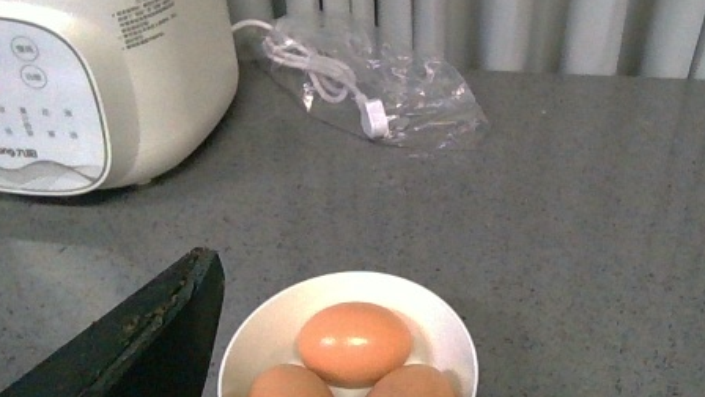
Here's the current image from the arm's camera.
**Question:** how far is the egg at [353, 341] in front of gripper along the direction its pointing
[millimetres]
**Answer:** It's 137 mm.

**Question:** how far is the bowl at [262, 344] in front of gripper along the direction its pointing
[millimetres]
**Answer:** It's 136 mm.

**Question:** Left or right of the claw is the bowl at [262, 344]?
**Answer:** I'm going with left.

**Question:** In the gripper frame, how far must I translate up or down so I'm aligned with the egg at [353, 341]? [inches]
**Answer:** It's 6.8 in down in the gripper's frame.

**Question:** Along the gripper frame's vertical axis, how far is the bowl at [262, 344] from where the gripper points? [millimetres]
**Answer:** Move 176 mm down.

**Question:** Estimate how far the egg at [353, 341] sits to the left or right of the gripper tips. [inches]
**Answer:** Best guess: 1.5 in to the left.

